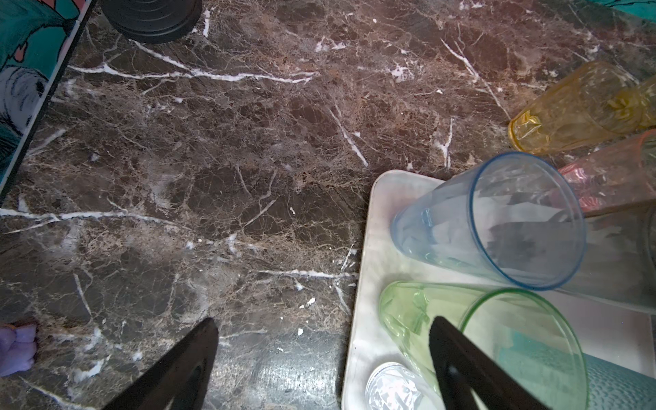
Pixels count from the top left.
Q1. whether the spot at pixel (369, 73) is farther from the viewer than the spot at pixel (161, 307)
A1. yes

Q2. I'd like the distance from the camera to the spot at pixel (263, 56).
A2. The camera is separated from the spot at pixel (263, 56) by 301 millimetres.

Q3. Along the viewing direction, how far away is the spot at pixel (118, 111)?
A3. From the lens, the spot at pixel (118, 111) is about 262 millimetres away.

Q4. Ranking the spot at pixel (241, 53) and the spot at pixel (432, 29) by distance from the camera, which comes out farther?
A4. Comparing the spot at pixel (241, 53) with the spot at pixel (432, 29), the object at greater depth is the spot at pixel (432, 29).

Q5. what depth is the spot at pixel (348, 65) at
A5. The z-distance from the camera to the spot at pixel (348, 65) is 316 millimetres.

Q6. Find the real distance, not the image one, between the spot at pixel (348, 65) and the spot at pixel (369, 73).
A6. Between the spot at pixel (348, 65) and the spot at pixel (369, 73), the distance is 31 millimetres.

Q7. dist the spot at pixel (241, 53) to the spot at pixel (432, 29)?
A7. A string stretched from the spot at pixel (241, 53) to the spot at pixel (432, 29) would measure 284 millimetres.

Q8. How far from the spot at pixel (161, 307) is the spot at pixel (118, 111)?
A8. Between the spot at pixel (118, 111) and the spot at pixel (161, 307), the distance is 210 millimetres.

